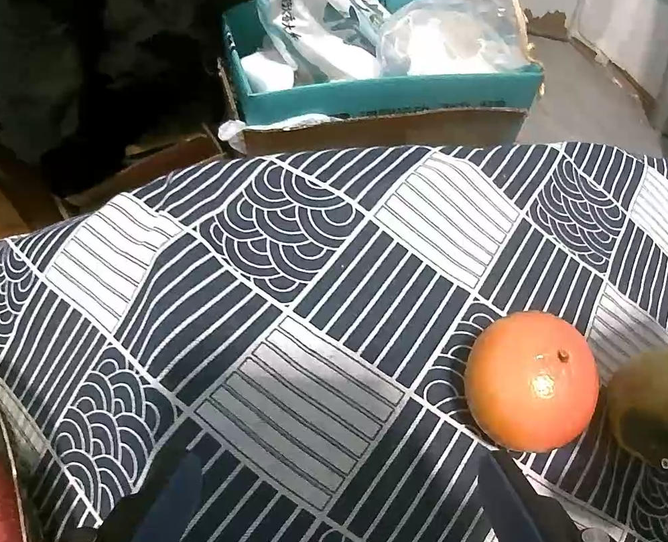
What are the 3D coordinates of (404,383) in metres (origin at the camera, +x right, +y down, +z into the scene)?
(0.035, 0.055, 0.195)

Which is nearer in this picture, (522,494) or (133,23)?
(522,494)

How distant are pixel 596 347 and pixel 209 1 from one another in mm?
535

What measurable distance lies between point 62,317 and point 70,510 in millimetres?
111

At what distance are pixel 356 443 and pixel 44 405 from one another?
0.582ft

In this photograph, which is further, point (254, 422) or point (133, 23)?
point (133, 23)

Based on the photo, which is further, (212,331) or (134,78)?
(134,78)

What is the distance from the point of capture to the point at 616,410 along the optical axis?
0.537ft

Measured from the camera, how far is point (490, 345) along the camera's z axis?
0.548 ft

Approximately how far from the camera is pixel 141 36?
41.8 centimetres

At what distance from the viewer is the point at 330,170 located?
0.247 m

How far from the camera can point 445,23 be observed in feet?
1.337

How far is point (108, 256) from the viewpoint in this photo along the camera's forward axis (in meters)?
0.216

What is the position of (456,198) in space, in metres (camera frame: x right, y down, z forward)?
(0.075, -0.047, 0.246)

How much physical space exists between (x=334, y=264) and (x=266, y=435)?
99 mm

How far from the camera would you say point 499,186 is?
0.253 metres

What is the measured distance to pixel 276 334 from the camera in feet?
0.659

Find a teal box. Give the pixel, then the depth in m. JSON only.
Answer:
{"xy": [381, 92], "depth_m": 0.388}
